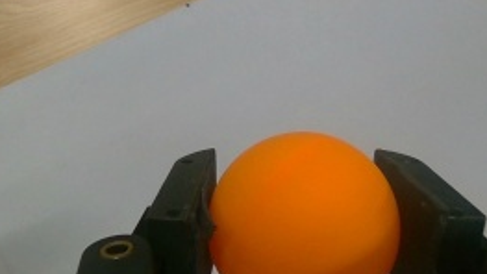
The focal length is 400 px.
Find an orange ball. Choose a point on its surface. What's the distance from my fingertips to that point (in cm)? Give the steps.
Where the fingertips would meet: pixel (288, 204), depth ≈ 11.4 cm
Orange ball: pixel (304, 210), depth ≈ 8.1 cm
Ahead = object depth − fingertip depth = 8.1 − 11.4 = -3.3 cm
Right of the fingertips ≈ 0.1 cm
Down from the fingertips ≈ -0.1 cm
Total distance = √(ahead² + right² + down²) = √((-3.3)² + 0.1² + (-0.1)²) = 3.3 cm
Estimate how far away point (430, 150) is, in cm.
28.8
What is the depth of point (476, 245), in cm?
7.5
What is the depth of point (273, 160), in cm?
8.8
